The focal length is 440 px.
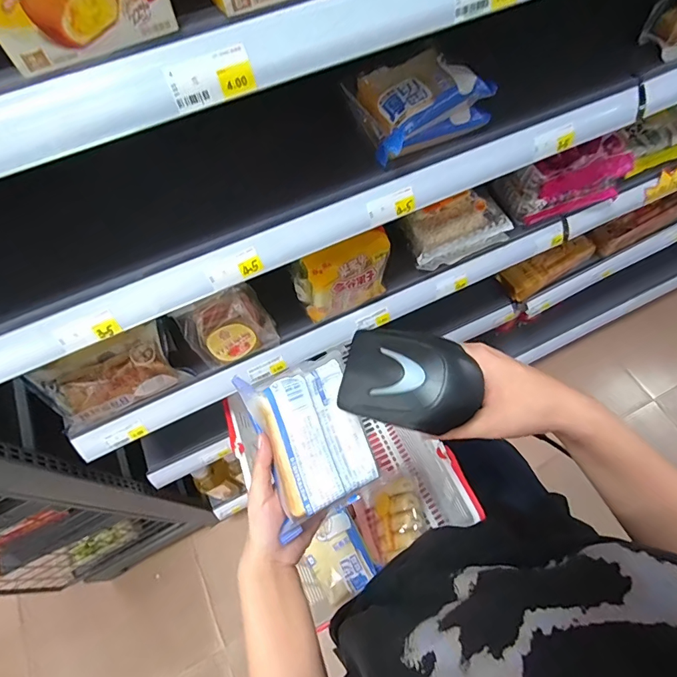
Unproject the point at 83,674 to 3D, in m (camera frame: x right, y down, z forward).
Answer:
(-0.678, 0.893, 1.163)

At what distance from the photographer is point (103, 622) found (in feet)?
3.980

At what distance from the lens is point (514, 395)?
310mm

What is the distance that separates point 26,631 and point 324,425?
138.1 centimetres

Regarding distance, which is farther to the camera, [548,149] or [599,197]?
[599,197]

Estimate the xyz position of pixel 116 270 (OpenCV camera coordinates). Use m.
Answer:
(-0.268, -0.082, 0.528)

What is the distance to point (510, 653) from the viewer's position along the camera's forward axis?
0.232 metres

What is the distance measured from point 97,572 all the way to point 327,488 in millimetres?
1179

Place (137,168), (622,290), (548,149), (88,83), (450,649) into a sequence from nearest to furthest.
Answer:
(450,649) → (88,83) → (137,168) → (548,149) → (622,290)

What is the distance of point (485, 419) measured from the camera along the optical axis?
1.025 ft

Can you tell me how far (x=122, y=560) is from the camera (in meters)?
1.235

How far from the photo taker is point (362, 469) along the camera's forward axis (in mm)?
386

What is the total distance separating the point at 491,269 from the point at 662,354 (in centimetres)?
126.0

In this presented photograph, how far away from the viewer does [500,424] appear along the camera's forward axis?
1.014 ft

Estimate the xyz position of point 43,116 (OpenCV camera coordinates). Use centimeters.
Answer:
(-20.2, -15.1, 29.9)

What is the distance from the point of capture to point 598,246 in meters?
1.026

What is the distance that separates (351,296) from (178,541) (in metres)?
1.056

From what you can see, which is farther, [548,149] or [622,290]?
[622,290]

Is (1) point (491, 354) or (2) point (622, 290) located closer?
(1) point (491, 354)

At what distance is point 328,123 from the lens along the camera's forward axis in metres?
0.519

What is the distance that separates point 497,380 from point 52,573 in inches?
47.20

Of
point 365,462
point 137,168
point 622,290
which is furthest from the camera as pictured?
point 622,290
